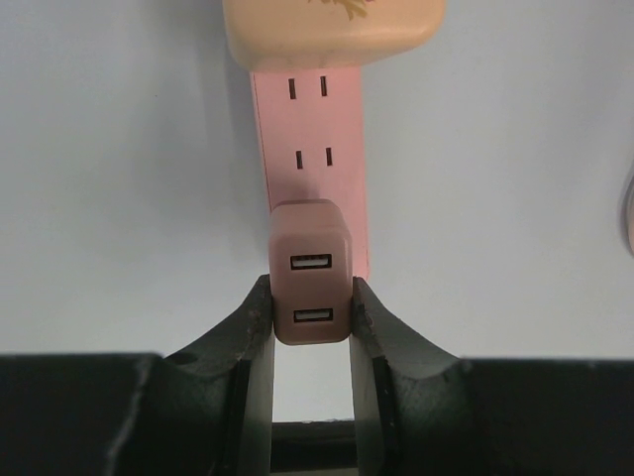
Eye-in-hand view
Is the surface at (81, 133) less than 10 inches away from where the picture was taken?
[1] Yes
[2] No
1
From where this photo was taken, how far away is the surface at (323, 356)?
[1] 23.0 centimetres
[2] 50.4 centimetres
1
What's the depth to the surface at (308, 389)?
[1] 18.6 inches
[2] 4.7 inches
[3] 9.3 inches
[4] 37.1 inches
3
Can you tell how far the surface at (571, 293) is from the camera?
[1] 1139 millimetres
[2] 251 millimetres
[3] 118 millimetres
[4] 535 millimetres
2
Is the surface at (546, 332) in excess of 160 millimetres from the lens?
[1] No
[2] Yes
2
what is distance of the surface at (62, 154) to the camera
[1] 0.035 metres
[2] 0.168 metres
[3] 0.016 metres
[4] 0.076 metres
2
